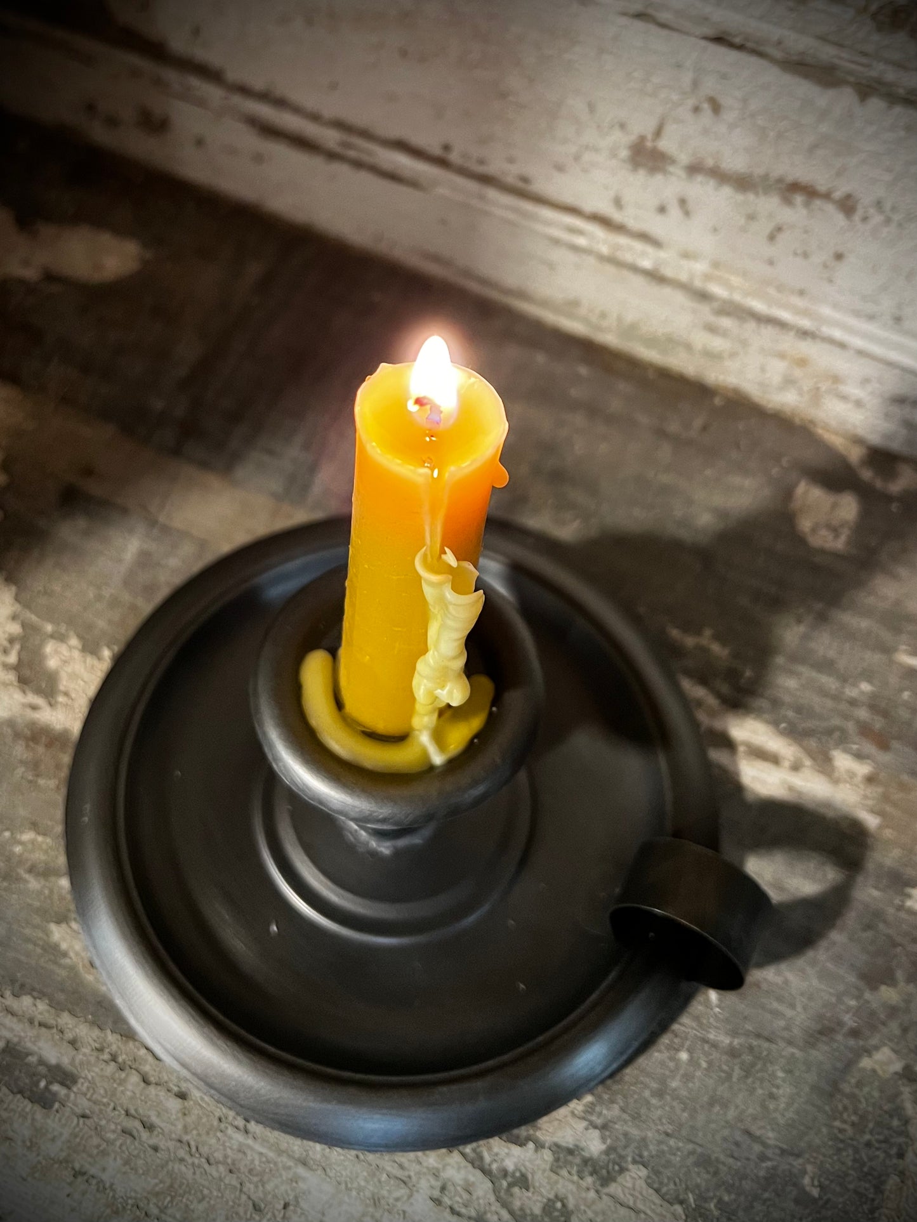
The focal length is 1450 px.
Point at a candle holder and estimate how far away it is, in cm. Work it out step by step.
Location: (399, 873)
Edges: (71, 809), (766, 912)
Size in the image = √((766 − 71)² + (912 − 809)²) = 703 px
Real size ≈ 16.5 cm
Distance = focal length × real size ÷ size in the image = 1450 × 16.5 ÷ 703 = 34.0 cm
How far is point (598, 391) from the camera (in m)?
0.46
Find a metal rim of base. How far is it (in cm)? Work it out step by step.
Location: (306, 1082)
Edges: (81, 744), (609, 1072)
Size in the image = √((609 − 81)² + (1072 − 744)²) = 622 px
Real size ≈ 13.9 cm
Distance = focal length × real size ÷ size in the image = 1450 × 13.9 ÷ 622 = 32.4 cm
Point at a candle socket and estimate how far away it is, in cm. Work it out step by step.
Location: (382, 788)
Edges: (252, 708), (535, 727)
Size in the image = √((535 − 252)² + (727 − 708)²) = 284 px
Real size ≈ 5.9 cm
Distance = focal length × real size ÷ size in the image = 1450 × 5.9 ÷ 284 = 30.1 cm
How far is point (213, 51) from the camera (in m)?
0.45
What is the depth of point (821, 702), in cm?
40.3
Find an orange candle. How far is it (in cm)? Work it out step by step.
Location: (407, 516)
Edges: (367, 728), (444, 344)
Size in the image = √((444 − 367)² + (728 − 344)²) = 392 px
Real size ≈ 7.3 cm
Distance = focal length × real size ÷ size in the image = 1450 × 7.3 ÷ 392 = 27.0 cm
